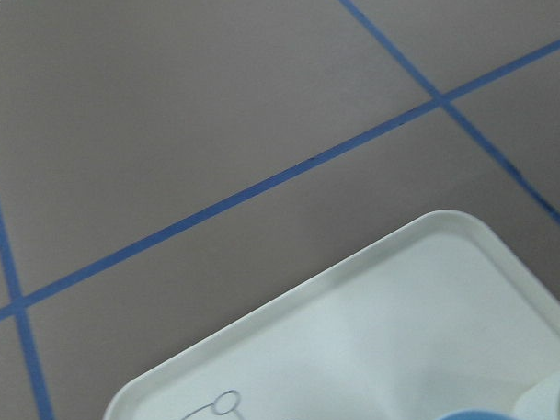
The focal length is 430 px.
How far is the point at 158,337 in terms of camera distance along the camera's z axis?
309 millimetres

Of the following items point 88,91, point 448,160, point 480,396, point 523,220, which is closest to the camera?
point 480,396

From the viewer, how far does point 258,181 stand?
1.196 feet

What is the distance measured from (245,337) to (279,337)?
0.024 m

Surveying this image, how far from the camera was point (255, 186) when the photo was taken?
36.3cm

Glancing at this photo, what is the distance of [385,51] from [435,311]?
261mm

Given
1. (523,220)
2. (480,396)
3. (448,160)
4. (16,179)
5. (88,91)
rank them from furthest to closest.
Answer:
(88,91) > (16,179) > (448,160) > (523,220) > (480,396)

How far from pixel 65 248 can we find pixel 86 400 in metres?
0.122

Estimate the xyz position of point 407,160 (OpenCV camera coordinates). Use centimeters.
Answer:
(10.8, -4.2, 36.3)

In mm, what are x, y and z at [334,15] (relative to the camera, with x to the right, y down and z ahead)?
(57, -206, 454)

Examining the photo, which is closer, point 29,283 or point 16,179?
point 29,283

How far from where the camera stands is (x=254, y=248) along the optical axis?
1.103 feet

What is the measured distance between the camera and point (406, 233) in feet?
1.059

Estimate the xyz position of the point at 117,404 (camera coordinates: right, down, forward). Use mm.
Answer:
(-107, 128, 280)

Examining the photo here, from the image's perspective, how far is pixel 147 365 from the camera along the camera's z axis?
300 millimetres

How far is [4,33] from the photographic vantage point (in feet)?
1.582

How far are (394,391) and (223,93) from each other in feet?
0.978

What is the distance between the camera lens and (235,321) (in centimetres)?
31.0

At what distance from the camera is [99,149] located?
0.394 meters

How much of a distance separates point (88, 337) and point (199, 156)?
17.1cm

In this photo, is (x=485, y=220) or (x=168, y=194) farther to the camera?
(x=168, y=194)

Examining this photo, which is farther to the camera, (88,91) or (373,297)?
(88,91)

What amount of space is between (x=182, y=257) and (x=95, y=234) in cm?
7.9
